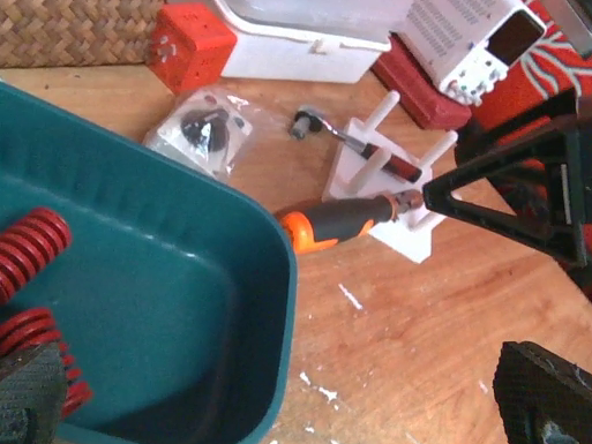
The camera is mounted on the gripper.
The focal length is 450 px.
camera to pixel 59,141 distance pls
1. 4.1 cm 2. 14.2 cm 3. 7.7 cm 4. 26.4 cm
4
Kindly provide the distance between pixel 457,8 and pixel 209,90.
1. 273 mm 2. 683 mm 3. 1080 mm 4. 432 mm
4
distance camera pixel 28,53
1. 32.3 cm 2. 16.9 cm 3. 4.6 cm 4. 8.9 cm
1
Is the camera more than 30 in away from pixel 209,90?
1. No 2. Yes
1
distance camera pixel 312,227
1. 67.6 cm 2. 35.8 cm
2
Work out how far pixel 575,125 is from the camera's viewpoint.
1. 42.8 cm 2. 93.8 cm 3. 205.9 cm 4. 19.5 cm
4
